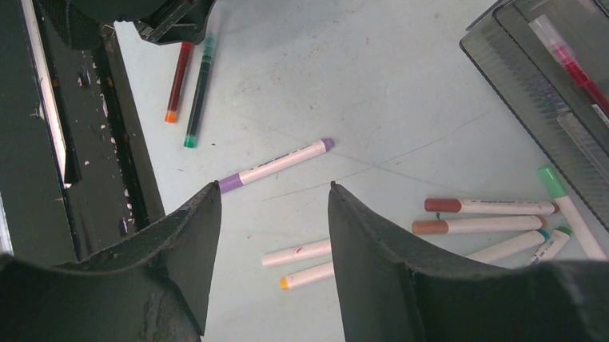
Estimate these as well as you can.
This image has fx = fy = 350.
[INFO] the teal-capped marker @ <584, 234> ahead of fingertips along the gripper's pointing direction: 6 centimeters
[INFO] sideways offset of the teal-capped marker @ <584, 234> from fingertips: right: 29 centimeters
[INFO] fingertips → the purple marker @ <283, 162>: 18 centimeters
